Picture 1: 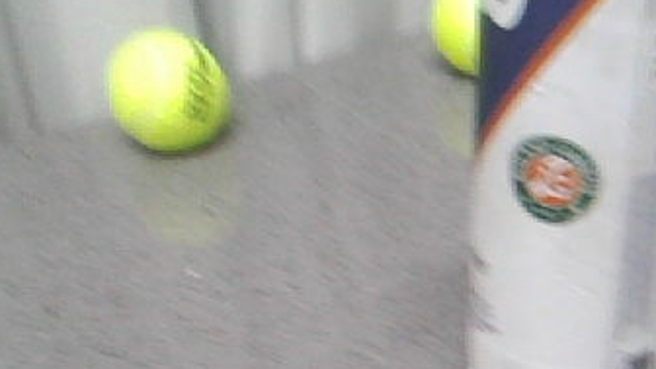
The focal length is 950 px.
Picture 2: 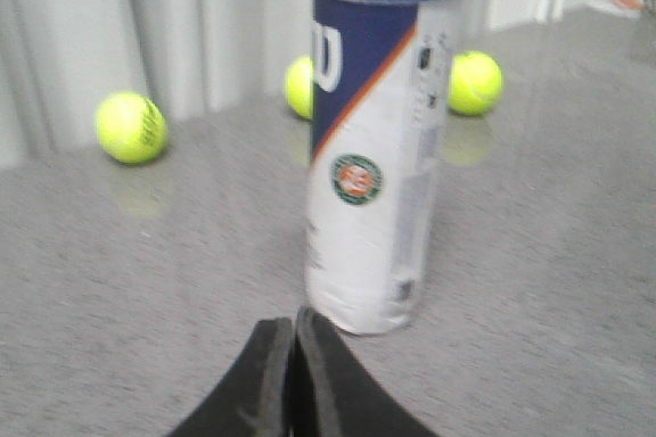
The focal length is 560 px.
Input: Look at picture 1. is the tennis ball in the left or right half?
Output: left
